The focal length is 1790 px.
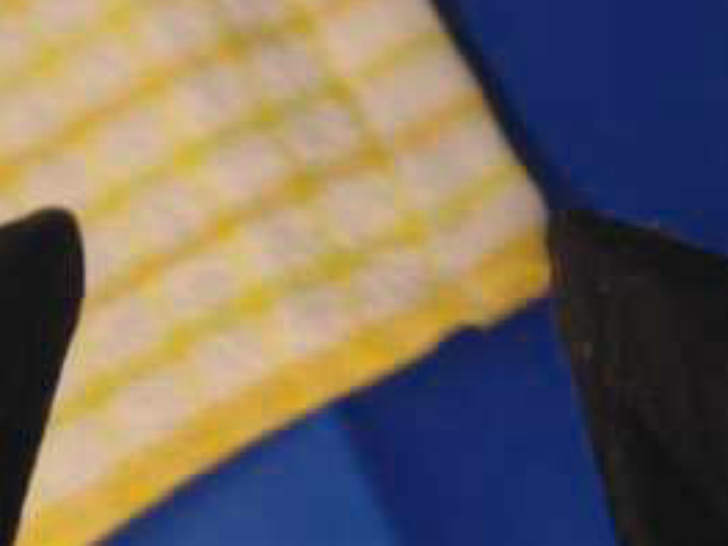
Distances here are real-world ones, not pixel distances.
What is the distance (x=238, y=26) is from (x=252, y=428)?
2.63 inches

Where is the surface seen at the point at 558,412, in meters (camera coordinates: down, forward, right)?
(0.021, 0.271, 0.029)

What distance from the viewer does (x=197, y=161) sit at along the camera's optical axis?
0.28 m

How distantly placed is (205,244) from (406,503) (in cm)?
5.1

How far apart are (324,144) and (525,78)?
0.04m

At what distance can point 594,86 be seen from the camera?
289 mm

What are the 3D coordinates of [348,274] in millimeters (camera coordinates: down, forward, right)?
(0, 278, -2)

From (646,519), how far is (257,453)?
5.35 inches

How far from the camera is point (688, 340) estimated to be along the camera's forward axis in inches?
4.64

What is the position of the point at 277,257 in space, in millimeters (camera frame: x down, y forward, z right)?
(-2, 278, -13)

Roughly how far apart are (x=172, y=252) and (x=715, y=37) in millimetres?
95

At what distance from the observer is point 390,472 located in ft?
0.88

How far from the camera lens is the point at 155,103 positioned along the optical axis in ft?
0.94

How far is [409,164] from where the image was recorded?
28.4 centimetres

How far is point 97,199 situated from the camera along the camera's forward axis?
28.1 centimetres

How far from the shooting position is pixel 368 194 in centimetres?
28.2

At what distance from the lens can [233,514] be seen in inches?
10.56

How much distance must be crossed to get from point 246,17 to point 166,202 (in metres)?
0.03
